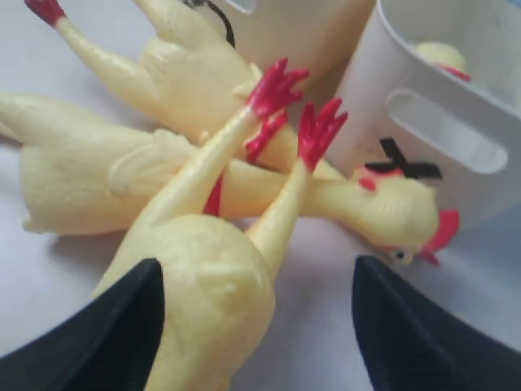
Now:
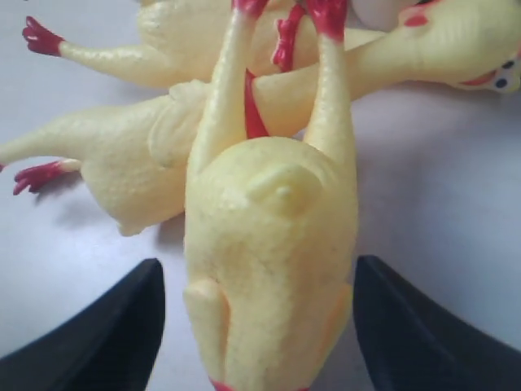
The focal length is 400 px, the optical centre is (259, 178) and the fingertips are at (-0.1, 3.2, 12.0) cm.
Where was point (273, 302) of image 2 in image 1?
[167, 375]
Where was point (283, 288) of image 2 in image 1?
[186, 369]
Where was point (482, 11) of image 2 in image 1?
[413, 205]
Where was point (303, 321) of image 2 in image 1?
out of view
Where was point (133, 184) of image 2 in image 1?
[73, 194]
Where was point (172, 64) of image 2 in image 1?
[159, 99]
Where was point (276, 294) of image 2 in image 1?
[176, 370]
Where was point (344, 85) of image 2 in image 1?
[298, 205]
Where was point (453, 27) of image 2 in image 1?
[391, 205]
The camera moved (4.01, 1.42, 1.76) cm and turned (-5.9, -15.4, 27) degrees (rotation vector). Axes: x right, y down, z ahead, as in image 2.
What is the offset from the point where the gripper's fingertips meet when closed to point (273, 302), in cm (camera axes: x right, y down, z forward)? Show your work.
Match in image 1: (167, 375)
Lens distortion: small
Without the rotation = (167, 375) rotated by (5.9, 15.4, -27) degrees = (360, 323)
Parallax in x = 360 - 273 = 87 px
Pixels from centre = 360 - 259 = 101 px
Depth = (focal length * move right - pixels from centre * move ahead) / parallax = (400 * 4.01 - 101 * 1.76) / 87 = (1604 - 177.76) / 87 = 1426.24 / 87 = 16.4 cm
Right of the camera = (x - centre x) * depth / focal length = (273 - 259) * 16.4 / 400 = 0.6 cm
Down from the camera = (y - centre y) * depth / focal length = (302 - 178) * 16.4 / 400 = 5.1 cm
Offset = (right, down, depth) - fingertips = (0.6, 5.1, 16.4) - (-0.1, 3.2, 12.0) = (0.7, 1.9, 4.4) cm
Between the fingers? no
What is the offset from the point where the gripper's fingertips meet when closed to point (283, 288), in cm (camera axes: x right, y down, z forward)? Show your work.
Match in image 1: (186, 369)
Lens distortion: small
Without the rotation = (186, 369) rotated by (5.9, 15.4, -27) degrees = (374, 312)
Parallax in x = 374 - 283 = 91 px
Pixels from centre = 374 - 259 = 115 px
Depth = (focal length * move right - pixels from centre * move ahead) / parallax = (400 * 4.01 - 115 * 1.76) / 91 = (1604 - 202.4) / 91 = 1401.6 / 91 = 15.4 cm
Right of the camera = (x - centre x) * depth / focal length = (283 - 259) * 15.4 / 400 = 0.9 cm
Down from the camera = (y - centre y) * depth / focal length = (288 - 178) * 15.4 / 400 = 4.2 cm
Offset = (right, down, depth) - fingertips = (0.9, 4.2, 15.4) - (-0.1, 3.2, 12.0) = (1.0, 1.0, 3.4) cm
Between the fingers? no
